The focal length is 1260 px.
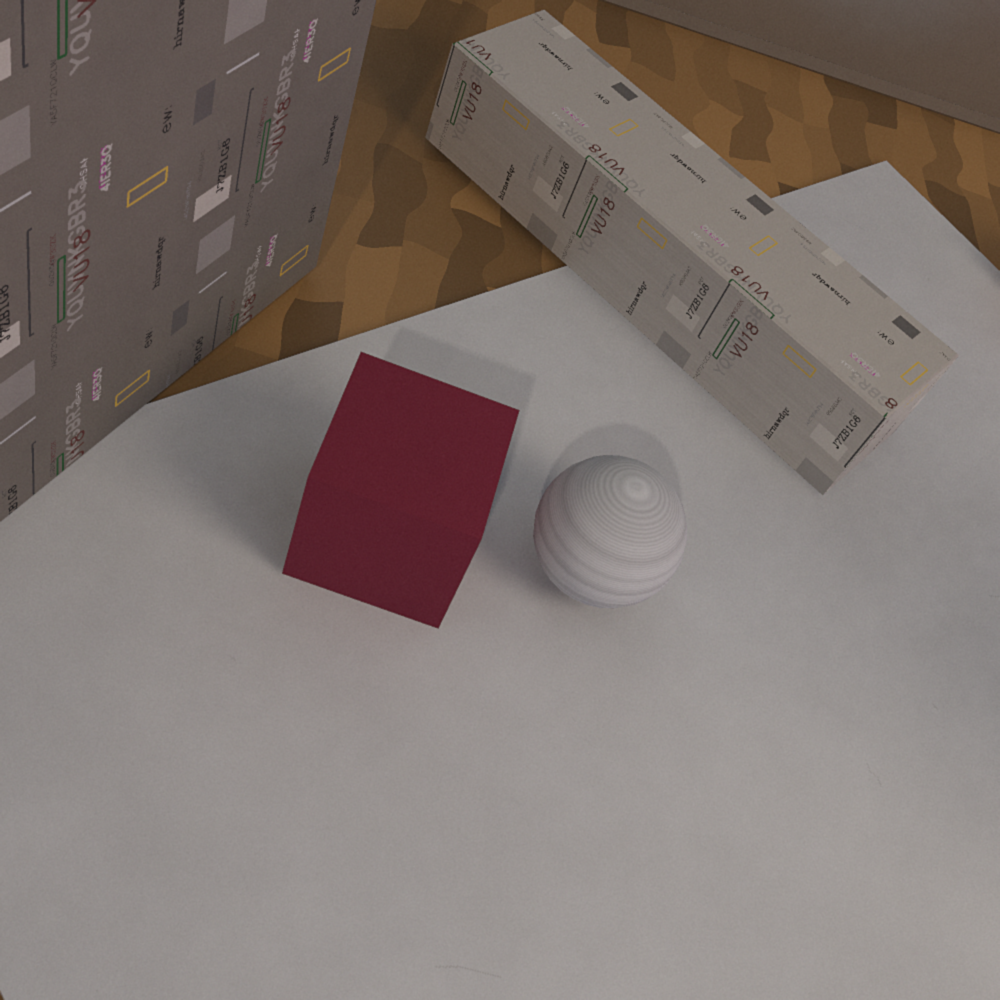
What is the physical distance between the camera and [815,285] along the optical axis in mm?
408

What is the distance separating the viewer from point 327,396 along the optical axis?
38.0 cm

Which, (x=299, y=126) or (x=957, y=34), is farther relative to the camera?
(x=957, y=34)

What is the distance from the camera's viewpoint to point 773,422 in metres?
0.413

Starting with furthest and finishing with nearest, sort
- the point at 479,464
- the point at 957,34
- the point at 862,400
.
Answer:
the point at 957,34, the point at 862,400, the point at 479,464

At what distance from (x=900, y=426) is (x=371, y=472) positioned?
219 millimetres

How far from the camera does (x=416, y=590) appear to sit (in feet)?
1.091

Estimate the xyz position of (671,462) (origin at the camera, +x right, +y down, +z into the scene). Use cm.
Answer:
(5.5, -1.2, 40.4)

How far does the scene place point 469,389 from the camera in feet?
1.306

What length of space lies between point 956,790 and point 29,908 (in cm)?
24.9

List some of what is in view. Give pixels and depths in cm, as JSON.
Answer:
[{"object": "cube", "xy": [400, 491], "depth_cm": 31.1}]

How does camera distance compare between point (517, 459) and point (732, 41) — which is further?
point (732, 41)

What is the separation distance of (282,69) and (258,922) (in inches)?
8.02

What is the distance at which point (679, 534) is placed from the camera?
34.1 centimetres

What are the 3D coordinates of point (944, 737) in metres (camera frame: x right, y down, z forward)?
(0.131, 0.070, 0.371)

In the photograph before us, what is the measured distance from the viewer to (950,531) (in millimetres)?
421

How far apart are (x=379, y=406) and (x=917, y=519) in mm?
198

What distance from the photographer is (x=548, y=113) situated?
42.2 cm
